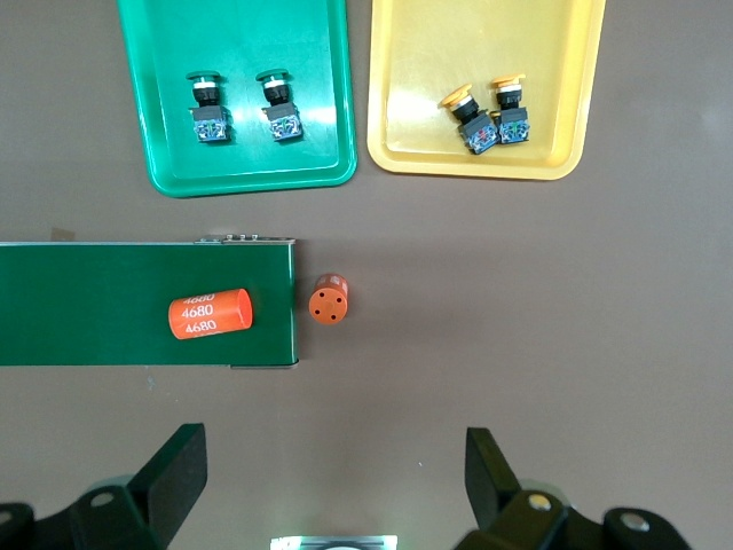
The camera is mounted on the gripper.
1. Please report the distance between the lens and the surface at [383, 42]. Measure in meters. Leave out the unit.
0.513
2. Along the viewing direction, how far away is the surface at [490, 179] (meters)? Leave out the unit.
0.571
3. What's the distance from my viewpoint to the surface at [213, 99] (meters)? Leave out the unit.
0.517
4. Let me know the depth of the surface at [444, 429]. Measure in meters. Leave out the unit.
0.655
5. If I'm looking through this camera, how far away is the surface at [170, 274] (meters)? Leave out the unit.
0.517
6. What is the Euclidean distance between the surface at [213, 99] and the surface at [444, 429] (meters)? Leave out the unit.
0.542
